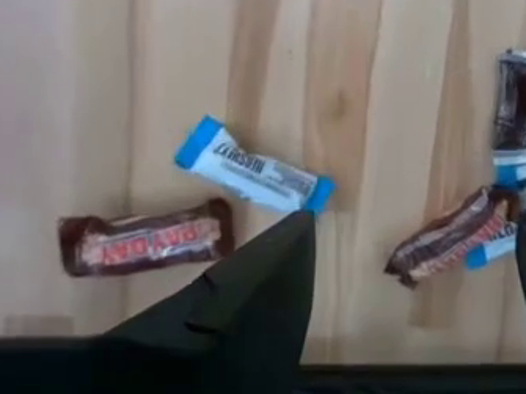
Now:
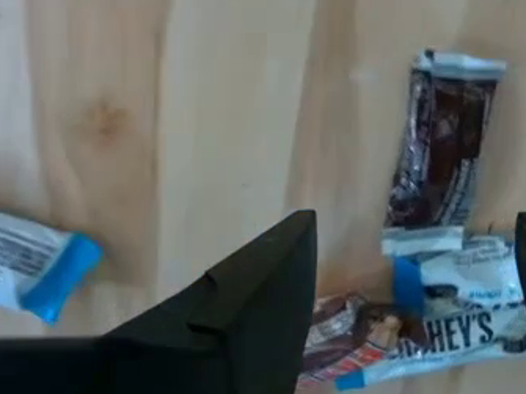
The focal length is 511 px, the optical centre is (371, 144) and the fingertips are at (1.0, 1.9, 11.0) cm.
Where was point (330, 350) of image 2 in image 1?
[474, 222]
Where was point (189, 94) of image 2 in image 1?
[385, 88]
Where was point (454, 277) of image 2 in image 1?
out of view
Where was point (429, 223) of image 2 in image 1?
[515, 145]
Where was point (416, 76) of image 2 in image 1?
[503, 64]
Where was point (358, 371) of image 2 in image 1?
[483, 247]
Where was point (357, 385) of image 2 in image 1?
[482, 263]
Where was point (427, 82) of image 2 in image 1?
[509, 64]
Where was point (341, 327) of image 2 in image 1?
[478, 208]
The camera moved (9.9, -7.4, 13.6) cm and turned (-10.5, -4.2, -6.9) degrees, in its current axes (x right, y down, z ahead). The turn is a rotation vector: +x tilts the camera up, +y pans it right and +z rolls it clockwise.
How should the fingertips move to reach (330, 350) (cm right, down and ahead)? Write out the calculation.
In image 1: (474, 222)
Lens distortion: small
Corrected for the turn = (474, 222) rotated by (10.5, 4.2, 6.9) degrees = (507, 143)
Shift in y = 143 - 350 = -207 px
Pixels from centre = 143 - 144 = -1 px
Depth = (focal length * move down - pixels from centre * move ahead) / shift = (511 * (-7.4) - (-1) * 13.6) / (-207) = (-3781.4 - (-13.6)) / (-207) = -3767.8 / (-207) = 18.2 cm
Right of the camera = (x - centre x) * depth / focal length = (330 - 371) * 18.2 / 511 = -1.5 cm
Down from the camera = (y - centre y) * depth / focal length = (350 - 144) * 18.2 / 511 = 7.3 cm
Offset = (right, down, depth) - fingertips = (-1.5, 7.3, 18.2) - (1.0, 1.9, 11.0) = (-2.5, 5.4, 7.2) cm
Would closing now pinch that exact spot? no
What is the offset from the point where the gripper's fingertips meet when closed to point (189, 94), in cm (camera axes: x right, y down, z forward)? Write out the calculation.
In image 1: (385, 88)
Lens distortion: small
Corrected for the turn = (385, 88) rotated by (10.5, 4.2, 6.9) degrees = (437, -6)
Shift in x = 437 - 189 = 248 px
Pixels from centre = 437 - 371 = 66 px
Depth = (focal length * move right - pixels from centre * move ahead) / shift = (511 * 9.9 - 66 * 13.6) / 248 = (5058.9 - 897.6) / 248 = 4161.3 / 248 = 16.8 cm
Right of the camera = (x - centre x) * depth / focal length = (189 - 371) * 16.8 / 511 = -6.0 cm
Down from the camera = (y - centre y) * depth / focal length = (94 - 144) * 16.8 / 511 = -1.6 cm
Offset = (right, down, depth) - fingertips = (-6.0, -1.6, 16.8) - (1.0, 1.9, 11.0) = (-7.0, -3.5, 5.8) cm
Would closing now pinch that exact spot? no
